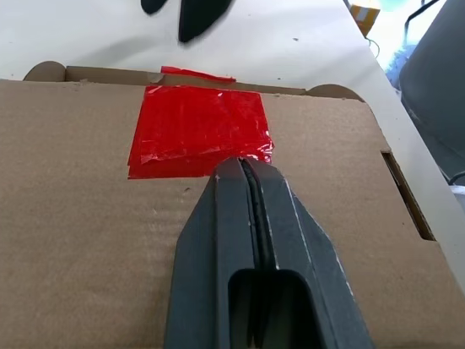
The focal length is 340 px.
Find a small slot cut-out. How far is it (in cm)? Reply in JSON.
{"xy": [421, 225], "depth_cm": 10.7}
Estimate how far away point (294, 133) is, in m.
0.12
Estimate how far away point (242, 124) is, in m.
0.12
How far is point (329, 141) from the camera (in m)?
0.12
